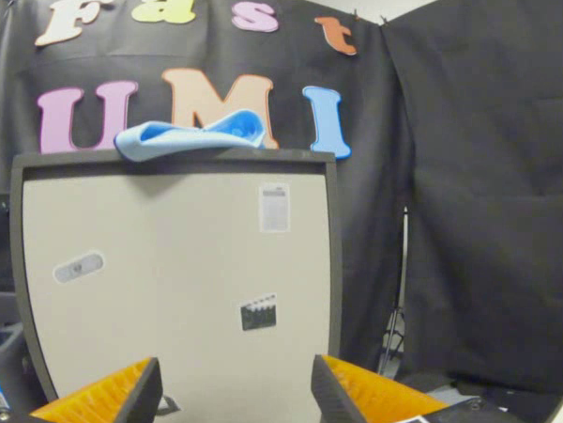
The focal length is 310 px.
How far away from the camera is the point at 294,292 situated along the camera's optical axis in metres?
0.36

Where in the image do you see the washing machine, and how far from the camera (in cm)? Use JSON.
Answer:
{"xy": [176, 309], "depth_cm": 29.3}

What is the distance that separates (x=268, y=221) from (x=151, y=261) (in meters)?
0.14

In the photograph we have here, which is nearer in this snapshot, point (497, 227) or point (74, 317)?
point (74, 317)

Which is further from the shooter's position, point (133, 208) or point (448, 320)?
point (448, 320)

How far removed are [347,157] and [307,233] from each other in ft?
2.37

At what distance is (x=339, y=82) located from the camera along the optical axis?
1.06m

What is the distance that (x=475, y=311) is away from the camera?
1.04 meters

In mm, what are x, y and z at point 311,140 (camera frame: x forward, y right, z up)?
(961, 102, 260)

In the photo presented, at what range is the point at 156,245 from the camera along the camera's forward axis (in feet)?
0.95

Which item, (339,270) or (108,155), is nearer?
(108,155)

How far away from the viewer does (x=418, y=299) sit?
118.4 cm

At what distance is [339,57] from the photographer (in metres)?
1.08

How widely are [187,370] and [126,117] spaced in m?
0.75

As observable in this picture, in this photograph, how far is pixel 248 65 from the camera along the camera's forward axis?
0.89 m

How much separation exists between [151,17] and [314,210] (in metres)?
0.99

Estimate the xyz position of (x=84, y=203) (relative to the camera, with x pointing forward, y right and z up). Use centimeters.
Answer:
(26.0, -19.3, 1.3)

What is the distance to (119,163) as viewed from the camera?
27.7cm
